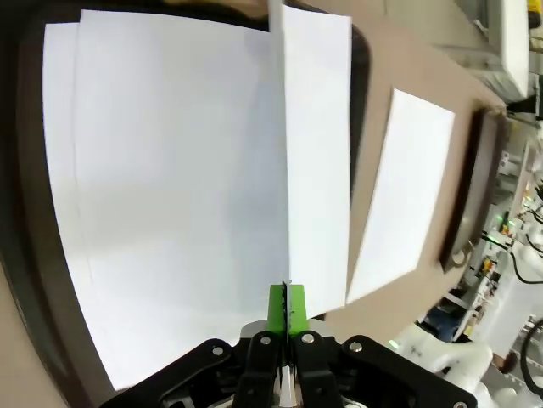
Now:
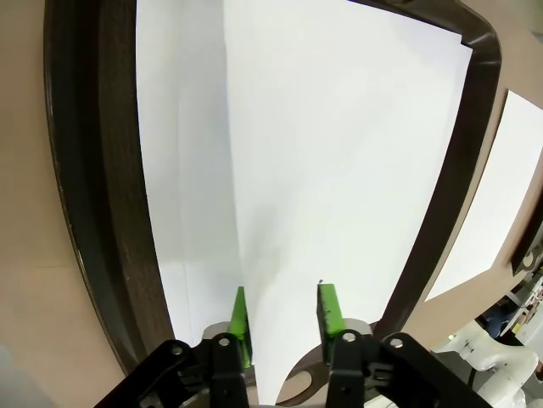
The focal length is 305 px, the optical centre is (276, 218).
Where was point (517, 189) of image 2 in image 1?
[426, 186]
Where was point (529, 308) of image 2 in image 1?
[477, 309]
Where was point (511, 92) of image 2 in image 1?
[396, 90]
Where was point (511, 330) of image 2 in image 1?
[463, 333]
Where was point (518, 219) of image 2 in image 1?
[435, 216]
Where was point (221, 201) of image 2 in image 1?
[113, 201]
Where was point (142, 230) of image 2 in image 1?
[50, 228]
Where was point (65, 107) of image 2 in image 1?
out of view
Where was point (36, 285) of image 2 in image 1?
out of view
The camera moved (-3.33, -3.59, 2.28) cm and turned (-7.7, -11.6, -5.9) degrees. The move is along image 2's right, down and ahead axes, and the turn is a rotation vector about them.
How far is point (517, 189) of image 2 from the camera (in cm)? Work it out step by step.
In image 1: (426, 186)
Lens distortion: too large to triangulate
Depth ≈ 36.9 cm
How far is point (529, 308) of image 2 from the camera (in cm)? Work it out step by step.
In image 1: (477, 309)
Lens distortion: too large to triangulate
Depth ≈ 175.6 cm
